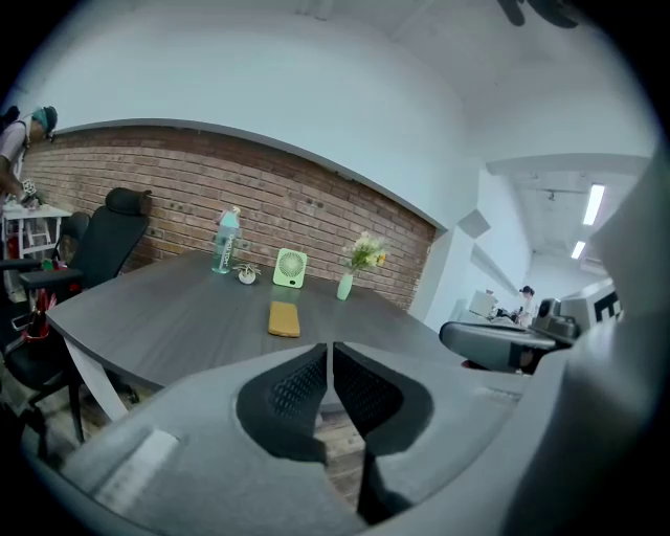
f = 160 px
am i right that pixel [201, 288] is further from camera than pixel [215, 321]
yes

Need depth of pixel [436, 272] from the camera. I need it in meters.
1.227

From the camera, how far is pixel [442, 198] in meters?
1.076

What distance separates pixel [341, 294] from the camera in meters?
0.738

Determine whether pixel [333, 302] or pixel [317, 330] is closer to the camera.
pixel [317, 330]

